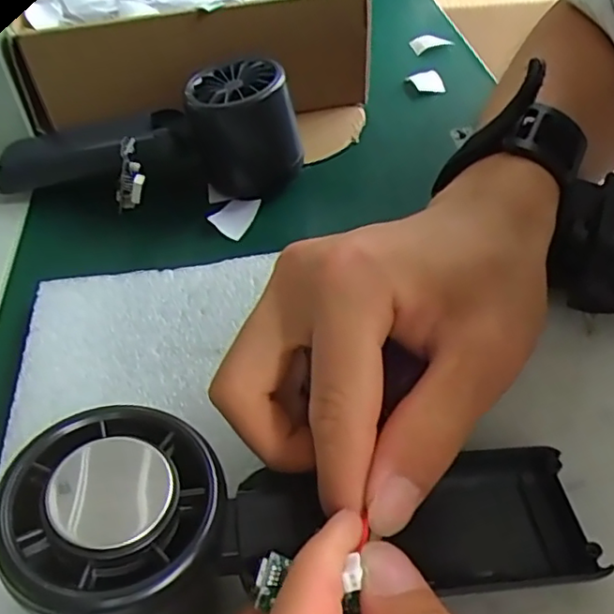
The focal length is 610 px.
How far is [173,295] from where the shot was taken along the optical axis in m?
0.271

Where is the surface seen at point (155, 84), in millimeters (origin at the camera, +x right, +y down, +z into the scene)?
(-92, -134, 366)

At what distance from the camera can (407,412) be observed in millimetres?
159

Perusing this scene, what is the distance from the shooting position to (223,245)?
0.313 metres

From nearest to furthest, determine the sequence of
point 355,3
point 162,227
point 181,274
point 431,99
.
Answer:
point 181,274 < point 162,227 < point 355,3 < point 431,99

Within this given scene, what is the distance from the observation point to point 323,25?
35.4 cm

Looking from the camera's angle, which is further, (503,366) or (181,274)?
(181,274)

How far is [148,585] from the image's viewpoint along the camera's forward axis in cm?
13.6

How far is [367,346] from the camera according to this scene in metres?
0.161

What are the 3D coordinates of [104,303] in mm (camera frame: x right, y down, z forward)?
(-89, -2, 267)

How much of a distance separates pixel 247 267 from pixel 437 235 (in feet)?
0.392

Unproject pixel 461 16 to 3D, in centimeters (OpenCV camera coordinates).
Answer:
(16.2, -30.5, 63.9)

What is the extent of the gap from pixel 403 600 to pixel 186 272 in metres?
0.185

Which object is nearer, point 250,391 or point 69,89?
point 250,391

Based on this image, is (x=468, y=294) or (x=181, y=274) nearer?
(x=468, y=294)

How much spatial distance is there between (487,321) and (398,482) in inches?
1.93

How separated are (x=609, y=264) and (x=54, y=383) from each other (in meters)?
0.221

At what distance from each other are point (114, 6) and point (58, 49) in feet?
0.154

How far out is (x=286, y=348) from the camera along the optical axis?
17.4 cm

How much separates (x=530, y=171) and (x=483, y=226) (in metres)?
0.051

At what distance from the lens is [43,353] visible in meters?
0.249

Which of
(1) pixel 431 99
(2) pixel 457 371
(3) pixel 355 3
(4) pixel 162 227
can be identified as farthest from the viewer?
(1) pixel 431 99

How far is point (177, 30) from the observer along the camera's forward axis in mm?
331
